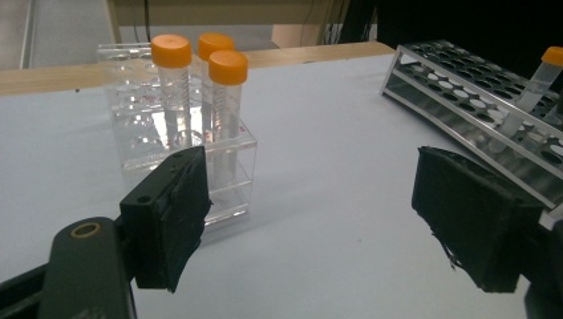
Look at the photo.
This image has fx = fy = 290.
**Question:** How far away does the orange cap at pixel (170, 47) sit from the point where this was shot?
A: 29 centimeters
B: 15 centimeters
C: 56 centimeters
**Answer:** B

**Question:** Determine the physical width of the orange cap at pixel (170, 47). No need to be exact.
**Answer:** 2 centimeters.

